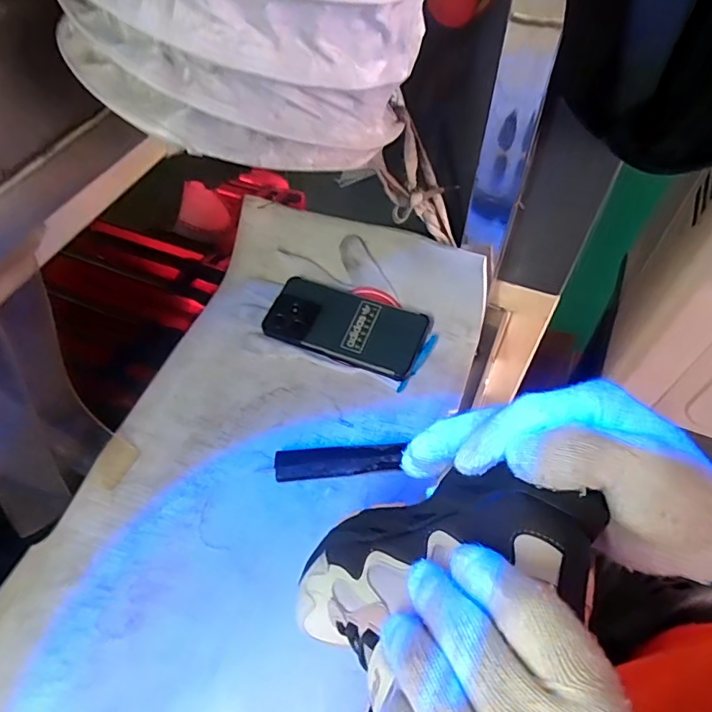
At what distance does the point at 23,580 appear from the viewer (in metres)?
0.417

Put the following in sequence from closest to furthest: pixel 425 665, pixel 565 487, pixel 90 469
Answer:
pixel 425 665 → pixel 565 487 → pixel 90 469

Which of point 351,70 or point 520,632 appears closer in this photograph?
point 520,632

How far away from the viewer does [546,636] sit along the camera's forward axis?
0.616 ft

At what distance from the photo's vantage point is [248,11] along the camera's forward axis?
0.241m

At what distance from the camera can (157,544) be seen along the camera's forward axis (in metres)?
0.433

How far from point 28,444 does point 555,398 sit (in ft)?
1.318

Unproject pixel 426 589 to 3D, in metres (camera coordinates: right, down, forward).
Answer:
(0.032, 0.106, 0.235)

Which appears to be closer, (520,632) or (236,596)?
(520,632)

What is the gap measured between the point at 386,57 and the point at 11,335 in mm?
303

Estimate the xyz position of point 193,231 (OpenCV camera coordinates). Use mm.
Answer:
(-215, -165, 681)

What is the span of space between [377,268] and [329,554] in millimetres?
320

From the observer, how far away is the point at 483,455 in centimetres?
26.2

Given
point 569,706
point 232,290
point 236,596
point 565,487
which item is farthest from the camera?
point 232,290

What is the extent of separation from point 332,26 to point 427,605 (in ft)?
0.896

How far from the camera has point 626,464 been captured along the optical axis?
9.49 inches

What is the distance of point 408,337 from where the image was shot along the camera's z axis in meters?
0.526

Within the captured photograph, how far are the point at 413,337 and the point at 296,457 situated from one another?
0.168 metres

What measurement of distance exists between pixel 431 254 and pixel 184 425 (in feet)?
0.972

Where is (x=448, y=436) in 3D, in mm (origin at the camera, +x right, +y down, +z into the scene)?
(51, 44, 286)

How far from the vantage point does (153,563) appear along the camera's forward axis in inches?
16.72

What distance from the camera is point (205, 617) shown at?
0.404m
